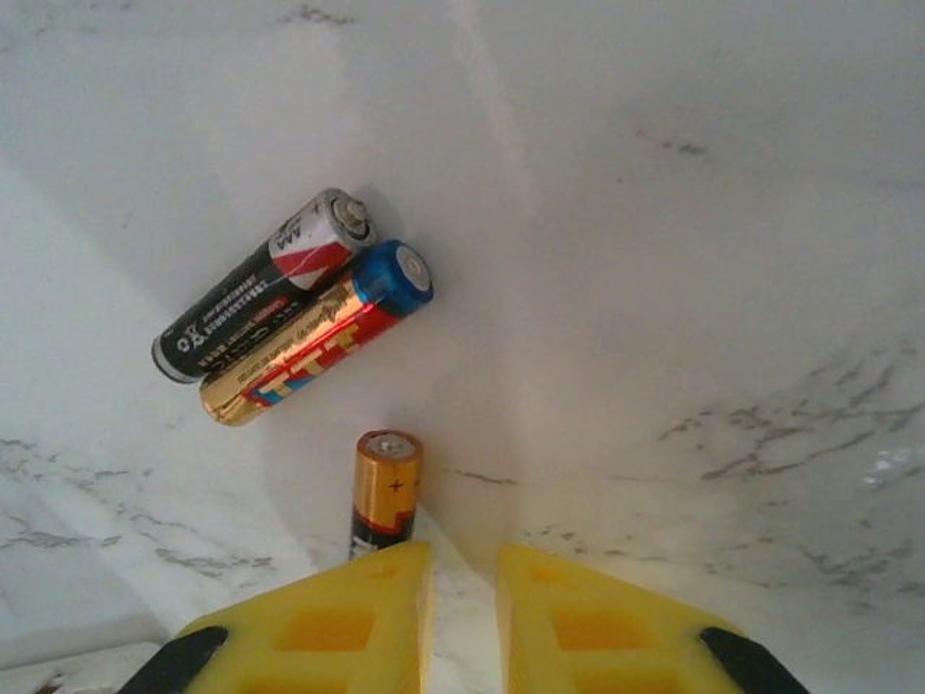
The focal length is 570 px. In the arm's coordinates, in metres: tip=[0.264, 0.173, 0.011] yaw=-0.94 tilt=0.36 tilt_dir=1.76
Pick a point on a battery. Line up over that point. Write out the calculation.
Battery: pixel (284, 273)
Where the gripper would land: (470, 563)
Error right in the picture ≈ -0.023 m
Error up in the picture ≈ 0.049 m
Picture right, in the arm's axes = (cos(yaw), sin(yaw)) = (cos(-0.94), sin(-0.94)) = (0.590, -0.808)
Picture up, in the arm's axes = (-sin(yaw), cos(yaw)) = (0.808, 0.590)
Move = error right × picture right + error up × picture up = -0.023 × (0.590, -0.808) + 0.049 × (0.808, 0.590) = (0.026, 0.047) m
Target = tip + move = (0.264, 0.173) + (0.026, 0.047) = (0.290, 0.220) m
Distance to move = √(0.026² + 0.047²) = 0.054 m
Lined up before moving (within 0.02 m)? 0.054 ≥ 0.02, so no
